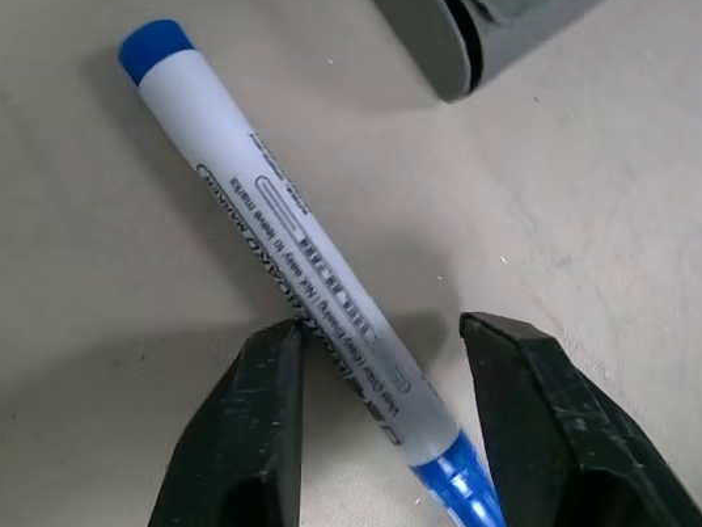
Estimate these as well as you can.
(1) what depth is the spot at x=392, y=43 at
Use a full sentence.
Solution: The depth at the spot at x=392, y=43 is 11.4 cm.
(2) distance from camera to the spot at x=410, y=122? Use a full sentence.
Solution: The spot at x=410, y=122 has a depth from the camera of 11.5 cm.
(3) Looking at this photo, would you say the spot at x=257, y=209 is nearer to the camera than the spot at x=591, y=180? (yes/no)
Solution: yes
